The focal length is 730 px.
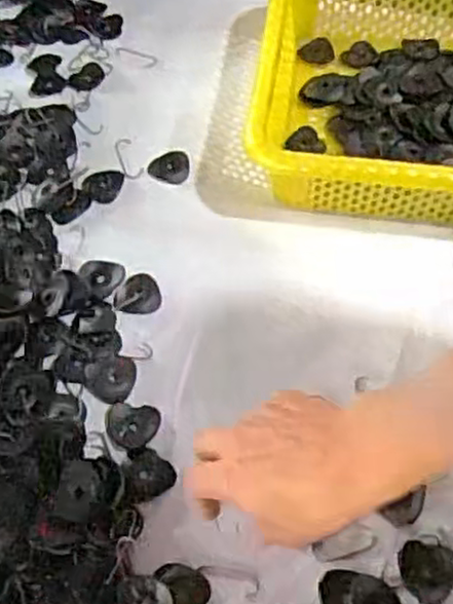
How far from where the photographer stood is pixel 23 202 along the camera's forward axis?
2.017 ft

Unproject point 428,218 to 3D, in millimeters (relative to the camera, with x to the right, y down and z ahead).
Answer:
(160, -68, 583)

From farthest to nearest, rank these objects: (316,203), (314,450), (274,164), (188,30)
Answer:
(188,30) > (316,203) > (274,164) > (314,450)

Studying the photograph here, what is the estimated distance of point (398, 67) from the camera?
65.5 centimetres

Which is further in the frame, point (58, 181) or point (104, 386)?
point (58, 181)

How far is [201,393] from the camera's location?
1.745 feet

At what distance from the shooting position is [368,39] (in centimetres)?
69.0

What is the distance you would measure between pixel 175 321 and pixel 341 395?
0.440 ft

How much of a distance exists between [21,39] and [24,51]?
15 millimetres

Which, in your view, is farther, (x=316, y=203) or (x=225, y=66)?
(x=225, y=66)

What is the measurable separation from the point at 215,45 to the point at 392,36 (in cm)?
17.3

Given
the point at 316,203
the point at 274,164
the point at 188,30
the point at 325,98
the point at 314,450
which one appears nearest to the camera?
the point at 314,450

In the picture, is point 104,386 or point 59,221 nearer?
point 104,386

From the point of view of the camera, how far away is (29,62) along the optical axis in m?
0.703

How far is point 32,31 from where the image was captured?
27.99 inches

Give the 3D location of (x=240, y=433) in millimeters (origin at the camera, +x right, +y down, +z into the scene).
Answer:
(7, 70, 404)

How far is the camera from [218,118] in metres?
0.657

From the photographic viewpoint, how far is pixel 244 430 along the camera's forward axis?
40.3 centimetres

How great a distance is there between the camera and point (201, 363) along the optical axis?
1.781ft

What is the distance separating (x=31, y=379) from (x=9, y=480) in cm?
7.4

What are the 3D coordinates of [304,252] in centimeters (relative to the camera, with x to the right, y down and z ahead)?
(6.2, -4.1, 58.9)

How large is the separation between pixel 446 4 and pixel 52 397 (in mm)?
491

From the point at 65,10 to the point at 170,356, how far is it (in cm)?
41.0
